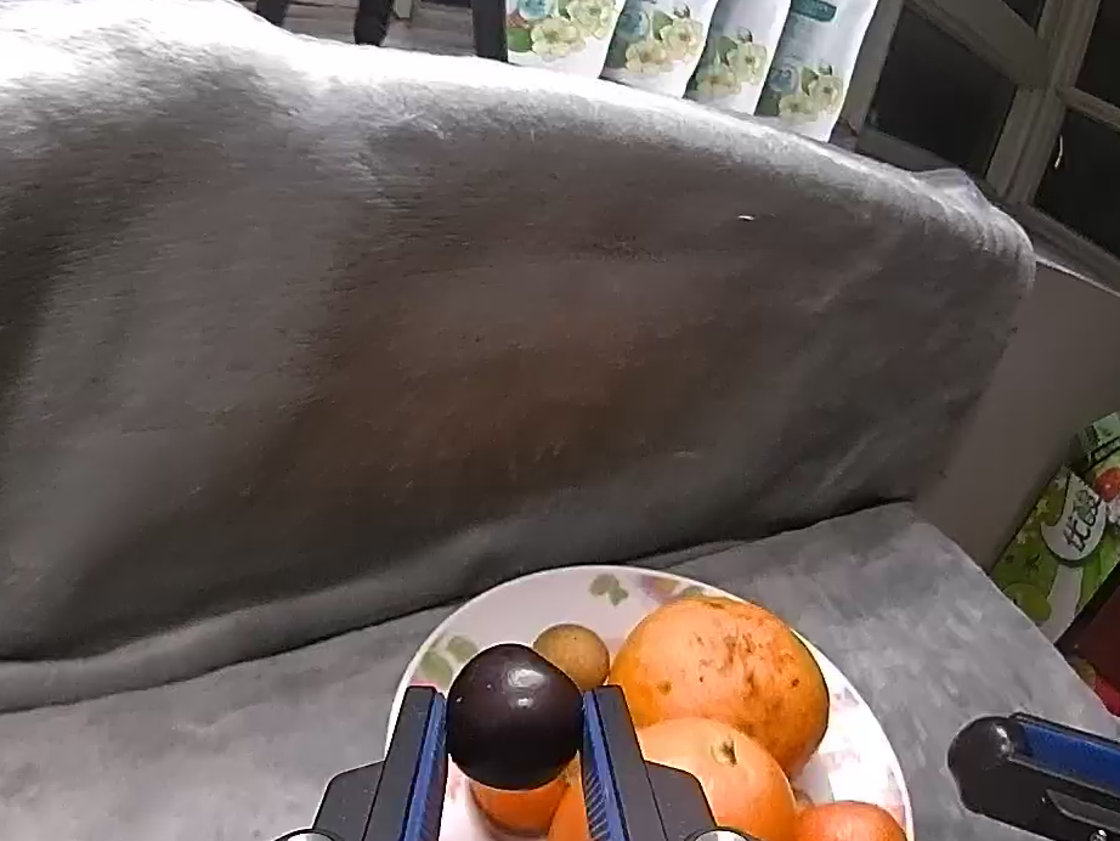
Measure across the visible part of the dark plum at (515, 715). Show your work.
Actual size: about 2.5 cm
Edges: (515, 644), (515, 791)
Size in pixels = 791 - 644 = 147 px
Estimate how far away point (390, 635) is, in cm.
27.6
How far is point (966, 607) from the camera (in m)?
0.362
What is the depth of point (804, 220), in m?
0.254
